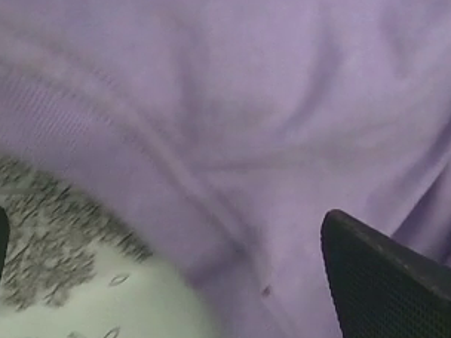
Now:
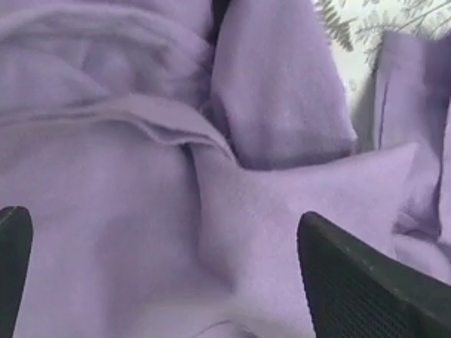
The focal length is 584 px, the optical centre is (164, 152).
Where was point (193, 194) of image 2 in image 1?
moved
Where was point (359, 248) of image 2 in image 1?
on the gripper
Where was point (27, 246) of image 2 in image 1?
on the gripper
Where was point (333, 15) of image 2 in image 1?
out of view
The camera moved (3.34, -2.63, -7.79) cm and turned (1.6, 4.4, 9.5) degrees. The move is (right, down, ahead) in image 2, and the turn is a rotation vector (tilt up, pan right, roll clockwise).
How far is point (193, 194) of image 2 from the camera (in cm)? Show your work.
Match in image 1: it moved, so can't triangulate
Depth by eye ≈ 19.3 cm
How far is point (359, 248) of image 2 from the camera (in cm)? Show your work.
Match in image 1: it moves with the camera, so can't triangulate
Depth by eye ≈ 11.4 cm
